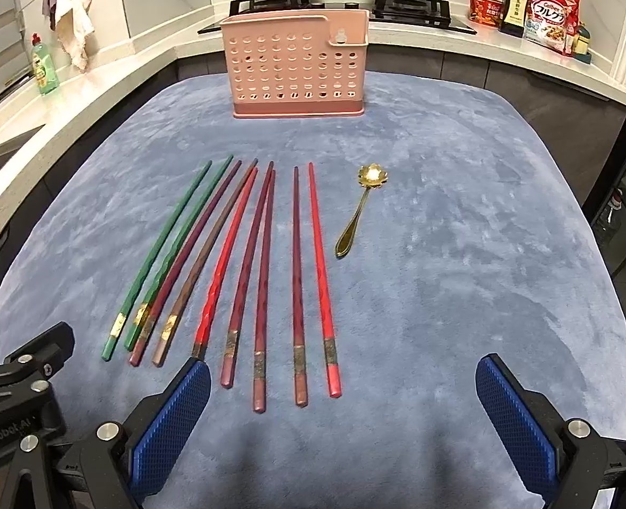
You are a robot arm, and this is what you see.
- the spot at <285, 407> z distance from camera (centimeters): 18.8
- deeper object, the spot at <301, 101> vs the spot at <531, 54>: spot at <531, 54>
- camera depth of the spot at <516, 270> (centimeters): 24.1
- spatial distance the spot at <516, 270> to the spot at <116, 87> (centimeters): 72.1
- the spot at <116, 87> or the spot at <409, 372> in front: spot at <409, 372>
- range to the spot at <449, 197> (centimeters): 30.2
